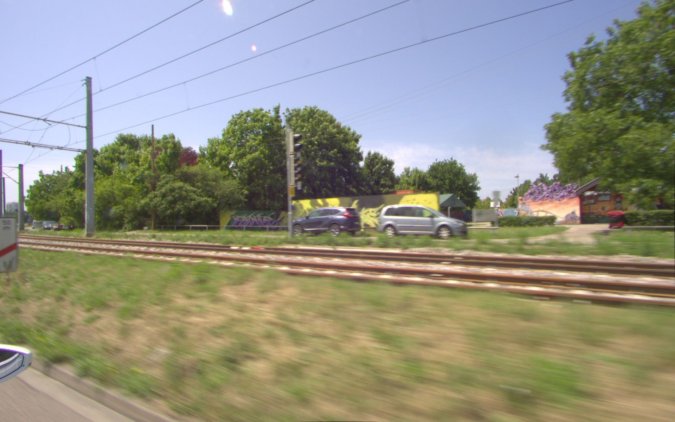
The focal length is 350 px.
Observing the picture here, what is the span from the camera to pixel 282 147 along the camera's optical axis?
4206 cm

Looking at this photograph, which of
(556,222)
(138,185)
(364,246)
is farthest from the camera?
(138,185)

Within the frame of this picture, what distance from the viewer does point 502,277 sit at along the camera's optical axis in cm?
588

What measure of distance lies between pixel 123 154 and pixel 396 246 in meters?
48.7

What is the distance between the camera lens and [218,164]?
3780 cm

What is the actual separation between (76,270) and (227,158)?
112 ft

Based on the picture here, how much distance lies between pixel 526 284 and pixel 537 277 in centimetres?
75

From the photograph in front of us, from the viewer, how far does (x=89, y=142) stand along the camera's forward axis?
24.8 m

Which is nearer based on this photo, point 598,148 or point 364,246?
point 364,246

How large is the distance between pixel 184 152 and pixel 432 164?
49411mm

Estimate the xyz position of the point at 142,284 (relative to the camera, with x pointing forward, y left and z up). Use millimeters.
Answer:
(5122, 2896, -957)

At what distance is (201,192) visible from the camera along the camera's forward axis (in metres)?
36.3

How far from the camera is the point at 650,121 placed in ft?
64.8

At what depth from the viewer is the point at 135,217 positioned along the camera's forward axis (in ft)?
124

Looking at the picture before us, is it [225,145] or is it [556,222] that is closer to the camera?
[556,222]

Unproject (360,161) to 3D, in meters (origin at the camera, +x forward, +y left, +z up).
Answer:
(49.88, -3.31, 7.82)

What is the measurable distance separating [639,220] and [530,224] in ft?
26.4

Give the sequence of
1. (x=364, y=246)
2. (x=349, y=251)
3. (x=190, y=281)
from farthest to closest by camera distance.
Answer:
(x=364, y=246) > (x=349, y=251) > (x=190, y=281)

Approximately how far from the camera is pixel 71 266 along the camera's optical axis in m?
6.49

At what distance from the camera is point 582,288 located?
17.4 ft

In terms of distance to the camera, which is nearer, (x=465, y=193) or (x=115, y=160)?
(x=115, y=160)

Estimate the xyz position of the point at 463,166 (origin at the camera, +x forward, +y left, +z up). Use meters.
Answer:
(71.11, -25.85, 10.10)

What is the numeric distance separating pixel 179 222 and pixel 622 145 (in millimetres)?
34935
